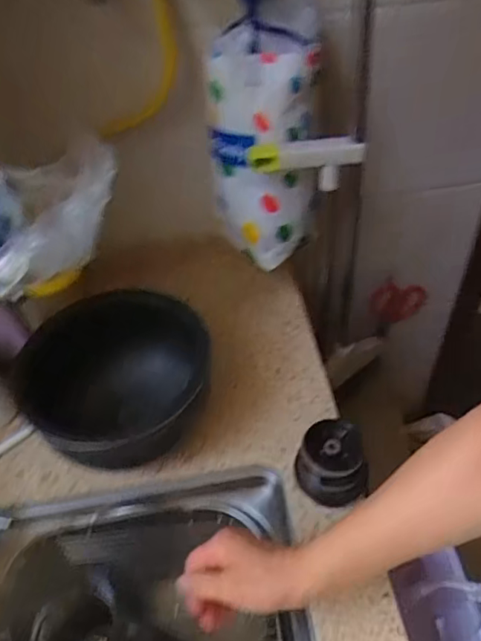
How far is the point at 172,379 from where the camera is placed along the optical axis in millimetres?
709

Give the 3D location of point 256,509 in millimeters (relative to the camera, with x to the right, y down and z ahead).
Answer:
(20, 231, 654)

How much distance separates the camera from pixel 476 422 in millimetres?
398

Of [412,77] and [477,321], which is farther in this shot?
[477,321]

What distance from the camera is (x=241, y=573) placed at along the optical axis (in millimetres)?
467

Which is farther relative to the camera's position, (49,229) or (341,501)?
(341,501)

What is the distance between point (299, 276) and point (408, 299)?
0.27m

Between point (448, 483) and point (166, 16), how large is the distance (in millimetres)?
580

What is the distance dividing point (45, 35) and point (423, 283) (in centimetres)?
79.9

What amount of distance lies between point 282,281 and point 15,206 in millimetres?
444

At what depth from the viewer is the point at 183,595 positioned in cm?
49.4

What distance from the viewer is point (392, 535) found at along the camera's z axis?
0.43m

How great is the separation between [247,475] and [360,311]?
0.55 metres

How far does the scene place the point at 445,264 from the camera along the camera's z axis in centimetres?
106.5

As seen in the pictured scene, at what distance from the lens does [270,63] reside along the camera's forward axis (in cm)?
59.2

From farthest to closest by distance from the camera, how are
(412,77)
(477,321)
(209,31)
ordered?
1. (477,321)
2. (412,77)
3. (209,31)

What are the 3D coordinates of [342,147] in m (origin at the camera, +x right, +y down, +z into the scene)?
(0.120, -0.204, 0.627)

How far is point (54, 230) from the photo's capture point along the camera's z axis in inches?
20.49

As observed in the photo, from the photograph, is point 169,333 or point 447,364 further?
point 447,364

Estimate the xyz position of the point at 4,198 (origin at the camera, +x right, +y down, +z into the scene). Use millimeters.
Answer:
(-231, -120, 530)

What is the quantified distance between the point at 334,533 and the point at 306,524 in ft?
0.60

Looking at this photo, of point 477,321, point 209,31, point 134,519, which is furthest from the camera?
point 477,321

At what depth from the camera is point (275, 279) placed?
0.86 m
